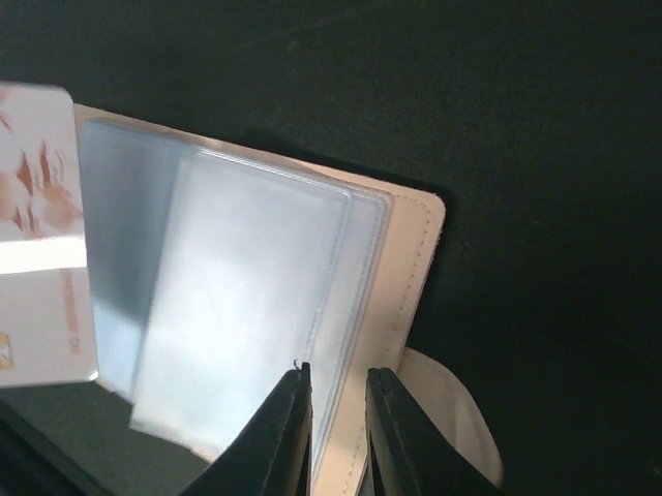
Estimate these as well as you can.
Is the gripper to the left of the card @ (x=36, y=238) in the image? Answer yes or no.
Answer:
no
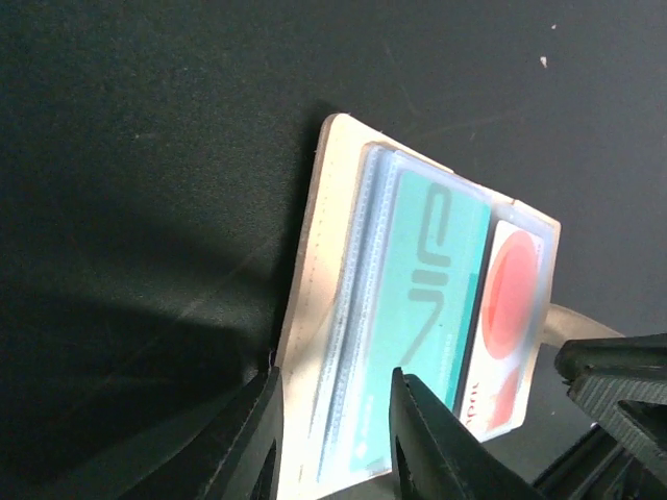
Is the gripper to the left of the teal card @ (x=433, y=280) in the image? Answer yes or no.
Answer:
yes
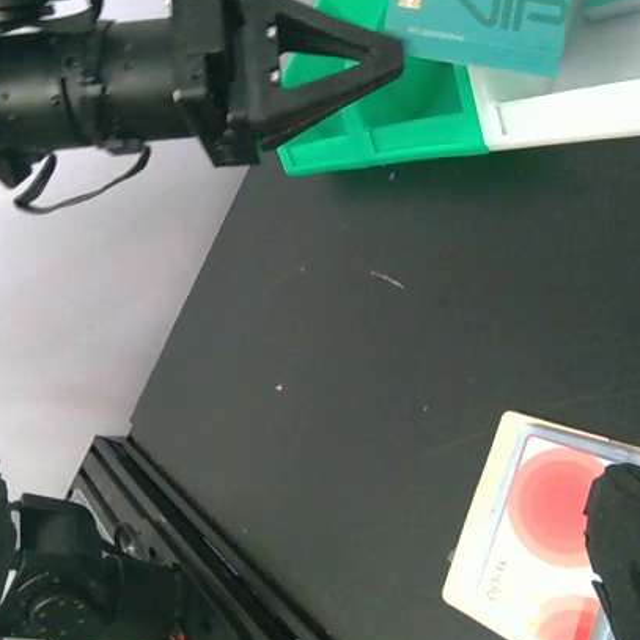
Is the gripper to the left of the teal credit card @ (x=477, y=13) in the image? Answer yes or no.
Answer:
yes
